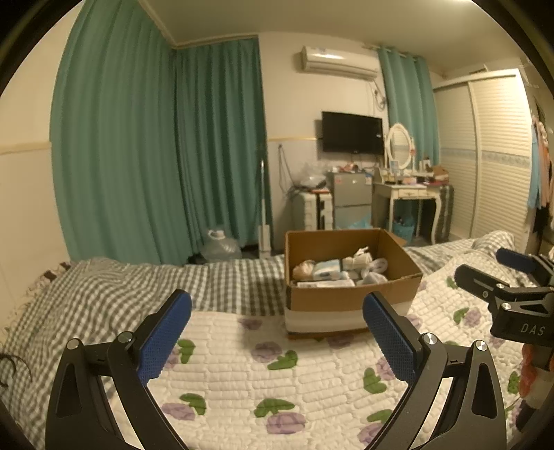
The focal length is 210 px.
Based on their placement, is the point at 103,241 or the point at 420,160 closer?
the point at 103,241

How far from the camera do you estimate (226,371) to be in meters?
0.252

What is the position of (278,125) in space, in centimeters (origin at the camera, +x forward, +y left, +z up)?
(190.0, -4.3, 104.4)

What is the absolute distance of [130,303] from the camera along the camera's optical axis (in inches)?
13.82

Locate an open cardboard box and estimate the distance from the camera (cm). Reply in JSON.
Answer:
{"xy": [350, 298], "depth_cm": 26.6}

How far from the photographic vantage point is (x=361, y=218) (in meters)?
1.826

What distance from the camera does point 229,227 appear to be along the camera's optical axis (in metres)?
2.175

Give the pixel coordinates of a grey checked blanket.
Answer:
(121,287)

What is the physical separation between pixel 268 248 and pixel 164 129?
1.484 m

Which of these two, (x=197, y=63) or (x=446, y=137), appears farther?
(x=446, y=137)

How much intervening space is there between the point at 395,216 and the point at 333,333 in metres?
2.161

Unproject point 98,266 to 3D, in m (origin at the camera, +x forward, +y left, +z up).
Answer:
(0.514, 0.568, -0.106)

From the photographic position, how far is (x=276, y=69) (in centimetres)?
171.3

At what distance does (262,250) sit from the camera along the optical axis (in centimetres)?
207.6

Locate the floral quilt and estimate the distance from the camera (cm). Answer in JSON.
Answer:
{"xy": [242, 377], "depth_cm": 24.4}

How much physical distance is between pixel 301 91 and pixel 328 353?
2.210 metres

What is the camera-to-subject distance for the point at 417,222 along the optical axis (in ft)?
7.093

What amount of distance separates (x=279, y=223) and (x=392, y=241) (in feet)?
5.955

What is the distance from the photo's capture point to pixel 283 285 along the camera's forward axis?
0.445 m

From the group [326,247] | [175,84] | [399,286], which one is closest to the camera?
[399,286]
